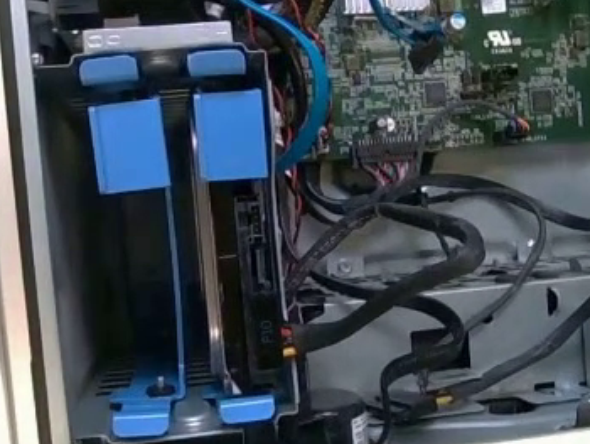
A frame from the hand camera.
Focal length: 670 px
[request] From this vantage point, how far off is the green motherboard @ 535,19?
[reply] 36.7 centimeters
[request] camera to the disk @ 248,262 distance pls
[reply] 20.5 centimeters
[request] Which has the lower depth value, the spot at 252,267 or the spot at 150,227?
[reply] The spot at 252,267
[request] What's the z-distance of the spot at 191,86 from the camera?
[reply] 20.4 centimeters
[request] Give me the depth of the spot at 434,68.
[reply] 35.6 centimeters
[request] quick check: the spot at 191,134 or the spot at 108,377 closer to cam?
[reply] The spot at 191,134
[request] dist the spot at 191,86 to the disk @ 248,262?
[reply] 5.6 centimeters
